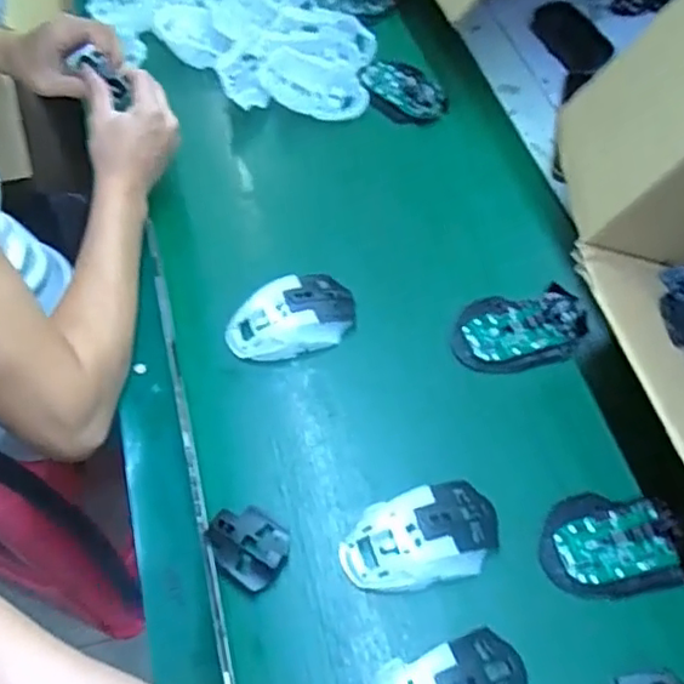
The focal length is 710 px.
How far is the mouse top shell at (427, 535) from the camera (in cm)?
52.3
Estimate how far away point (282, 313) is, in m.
0.615
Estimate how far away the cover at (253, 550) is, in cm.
54.1
